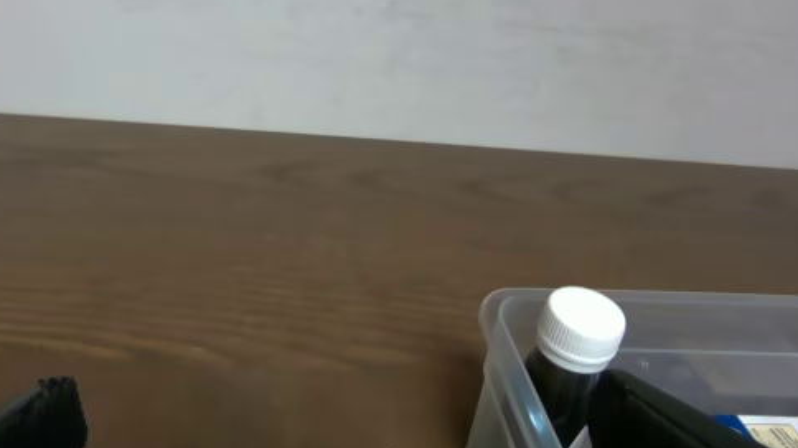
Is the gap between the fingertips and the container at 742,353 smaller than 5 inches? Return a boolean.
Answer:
false
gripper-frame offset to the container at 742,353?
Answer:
8.4 inches right; 4.4 inches down; 5.5 inches forward
